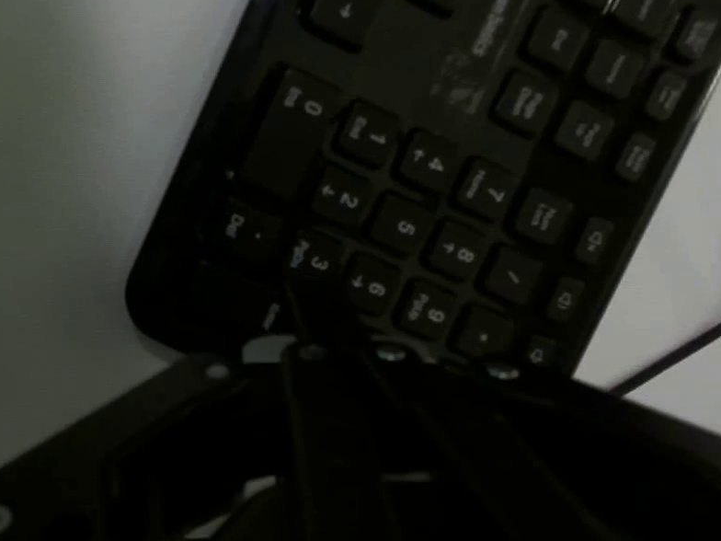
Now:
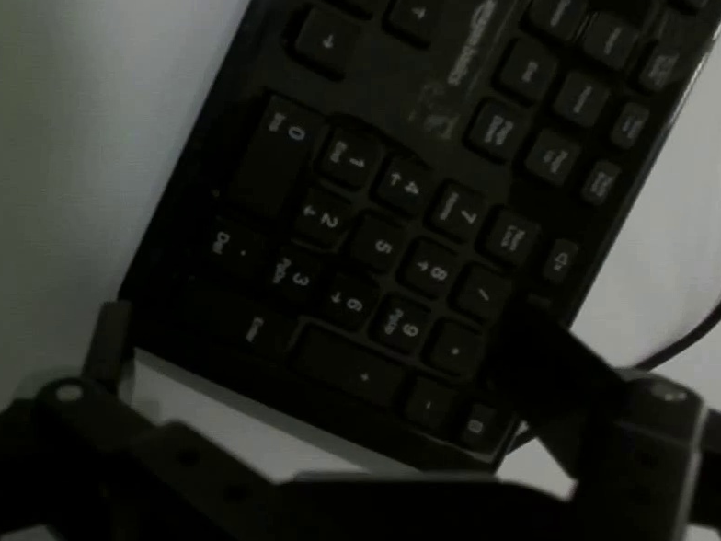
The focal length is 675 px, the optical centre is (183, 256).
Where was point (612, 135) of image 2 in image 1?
[647, 106]
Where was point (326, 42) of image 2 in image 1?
[344, 12]
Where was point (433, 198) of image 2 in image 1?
[458, 175]
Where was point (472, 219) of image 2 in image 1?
[499, 197]
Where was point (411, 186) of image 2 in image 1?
[435, 163]
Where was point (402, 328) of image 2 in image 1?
[427, 313]
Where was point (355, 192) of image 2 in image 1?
[375, 171]
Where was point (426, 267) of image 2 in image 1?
[452, 248]
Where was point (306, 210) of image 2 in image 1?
[324, 190]
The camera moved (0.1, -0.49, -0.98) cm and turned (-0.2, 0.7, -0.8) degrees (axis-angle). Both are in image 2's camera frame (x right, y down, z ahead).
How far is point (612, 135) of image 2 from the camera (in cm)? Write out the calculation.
Same point in image 1: (647, 106)
Lens distortion: small
Without the rotation = (647, 106) rotated by (0.2, -0.7, 0.8) degrees = (637, 111)
Parallax in x = 637 − 612 = 25 px
Pixels from centre = 637 − 183 = 454 px
Depth = (focal length × move right − pixels from centre × move ahead) / parallax = (675 × 0.1 − 454 × (-0.98)) / 25 = (67.5 − (-444.92)) / 25 = 512.42 / 25 = 20.5 cm
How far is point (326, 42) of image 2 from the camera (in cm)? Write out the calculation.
Same point in image 1: (344, 12)
Lens distortion: small
Without the rotation = (344, 12) rotated by (0.2, -0.7, 0.8) degrees = (339, 12)
Parallax in y = 12 − 42 = -30 px
Pixels from centre = 12 − 256 = -244 px
Depth = (focal length × move down − pixels from centre × move ahead) / parallax = (675 × (-0.49) − (-244) × (-0.98)) / (-30) = (-330.75 − 239.12) / (-30) = -569.87 / (-30) = 19.0 cm
